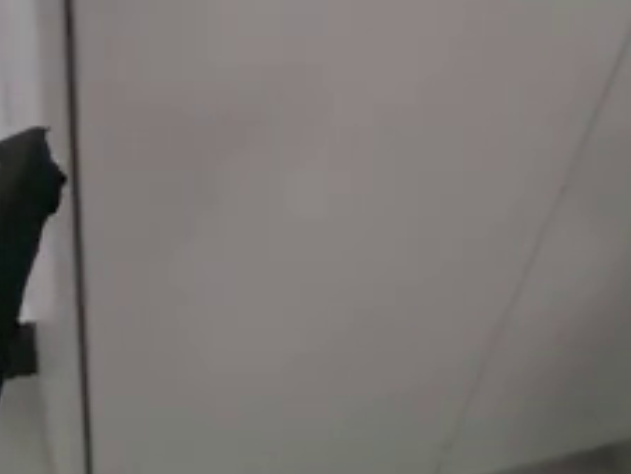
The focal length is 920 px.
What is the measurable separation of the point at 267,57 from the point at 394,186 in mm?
86

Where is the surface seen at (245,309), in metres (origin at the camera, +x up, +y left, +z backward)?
(-0.028, 0.028, -0.361)

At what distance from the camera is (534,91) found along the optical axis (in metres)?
0.34

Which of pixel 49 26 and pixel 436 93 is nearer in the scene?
pixel 49 26

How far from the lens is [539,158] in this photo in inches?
14.53

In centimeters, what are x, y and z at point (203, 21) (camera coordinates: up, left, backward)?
(6.2, 3.3, -26.2)

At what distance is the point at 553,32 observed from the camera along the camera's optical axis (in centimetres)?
32.3

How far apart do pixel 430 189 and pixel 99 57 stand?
0.15 meters

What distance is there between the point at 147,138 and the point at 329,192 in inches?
3.05

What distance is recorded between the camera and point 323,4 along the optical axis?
0.27 m

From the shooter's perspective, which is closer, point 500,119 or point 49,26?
point 49,26

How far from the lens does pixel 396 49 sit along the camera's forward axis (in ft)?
0.98

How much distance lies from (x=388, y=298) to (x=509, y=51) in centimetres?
12.4

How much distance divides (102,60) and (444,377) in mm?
268

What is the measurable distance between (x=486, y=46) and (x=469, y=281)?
12.9 centimetres

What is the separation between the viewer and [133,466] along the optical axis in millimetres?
410

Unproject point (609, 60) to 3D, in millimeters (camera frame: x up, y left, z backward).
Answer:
(67, -111, -344)

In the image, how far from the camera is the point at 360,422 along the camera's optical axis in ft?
1.52

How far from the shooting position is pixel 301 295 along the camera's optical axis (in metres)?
0.37

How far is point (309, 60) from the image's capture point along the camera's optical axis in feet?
0.94
